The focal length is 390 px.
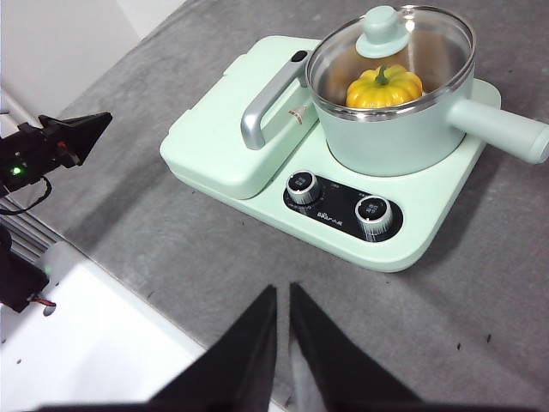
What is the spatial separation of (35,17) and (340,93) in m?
1.301

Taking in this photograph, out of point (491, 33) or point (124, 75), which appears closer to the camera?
point (491, 33)

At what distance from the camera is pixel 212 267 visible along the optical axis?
0.472m

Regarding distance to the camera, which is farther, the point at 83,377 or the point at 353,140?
the point at 83,377

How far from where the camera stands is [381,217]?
35.7 cm

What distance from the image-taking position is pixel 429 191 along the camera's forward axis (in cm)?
37.6

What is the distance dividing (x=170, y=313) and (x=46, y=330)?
179 mm

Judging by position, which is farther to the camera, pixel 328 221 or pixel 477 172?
pixel 477 172

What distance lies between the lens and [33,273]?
532mm

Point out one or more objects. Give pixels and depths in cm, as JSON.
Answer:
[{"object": "pumpkin", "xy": [383, 86], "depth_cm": 40.3}, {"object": "small steamer", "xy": [403, 129], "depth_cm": 34.7}, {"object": "desk", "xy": [515, 284], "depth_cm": 35.5}, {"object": "lid", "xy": [390, 47], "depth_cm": 35.4}]

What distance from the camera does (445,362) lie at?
335mm

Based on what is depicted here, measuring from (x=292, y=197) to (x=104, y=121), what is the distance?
0.293m

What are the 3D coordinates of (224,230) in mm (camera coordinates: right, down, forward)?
(-74, 33, 501)

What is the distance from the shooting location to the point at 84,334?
0.473m

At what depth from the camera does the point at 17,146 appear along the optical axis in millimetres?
440

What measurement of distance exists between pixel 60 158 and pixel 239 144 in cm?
22.7

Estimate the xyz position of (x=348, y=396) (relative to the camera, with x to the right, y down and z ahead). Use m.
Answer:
(0.012, 0.033, 0.067)

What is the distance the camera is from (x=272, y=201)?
0.431 metres
